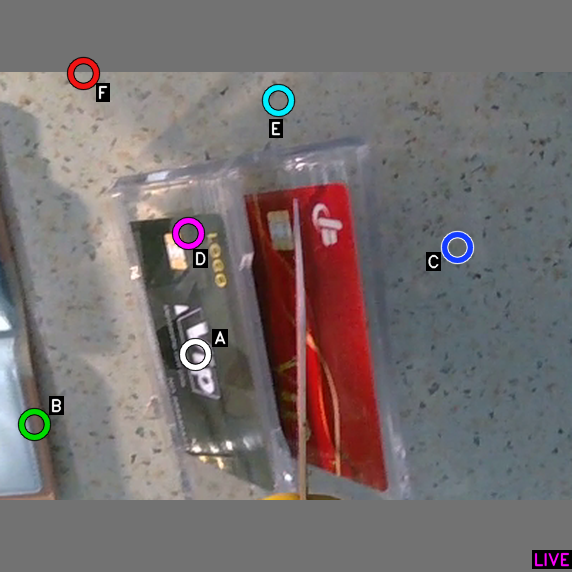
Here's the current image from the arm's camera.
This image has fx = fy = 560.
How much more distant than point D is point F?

about 2.5 centimeters

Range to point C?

about 19.5 centimeters

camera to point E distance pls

about 18.7 centimeters

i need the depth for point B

about 20.5 centimeters

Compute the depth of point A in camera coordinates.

about 17.7 centimeters

